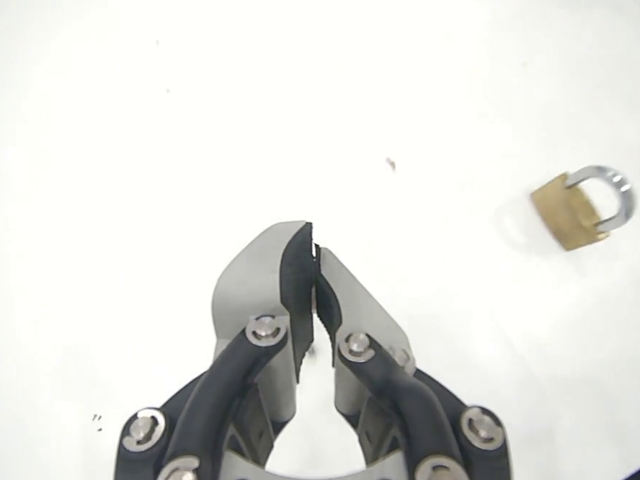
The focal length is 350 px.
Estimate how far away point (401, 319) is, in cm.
22.3
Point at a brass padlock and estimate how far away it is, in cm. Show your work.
Position in the image: (566, 210)
Opposite edges: (569, 174), (608, 236)
Apparent span = sqrt((608 - 569)^2 + (236 - 174)^2) = 73 px
Real span: about 4.2 cm
Depth = focal length * real span / apparent span = 350 * 4.2 / 73 = 20.1 cm
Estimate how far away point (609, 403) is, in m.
0.207
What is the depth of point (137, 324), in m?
0.233
